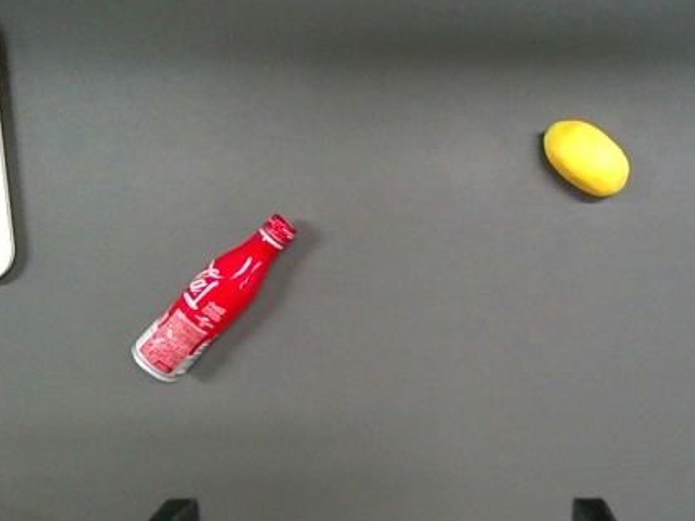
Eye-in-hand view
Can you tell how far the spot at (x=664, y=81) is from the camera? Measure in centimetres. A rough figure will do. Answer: 55 cm.
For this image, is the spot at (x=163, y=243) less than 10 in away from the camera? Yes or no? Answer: No.
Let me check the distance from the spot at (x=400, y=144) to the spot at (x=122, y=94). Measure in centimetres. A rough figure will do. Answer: 25 cm.
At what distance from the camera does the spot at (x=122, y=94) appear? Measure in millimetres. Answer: 601 mm.
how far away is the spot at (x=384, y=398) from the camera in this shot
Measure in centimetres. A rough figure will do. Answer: 60 cm.
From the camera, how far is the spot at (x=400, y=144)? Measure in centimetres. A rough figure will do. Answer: 58 cm.
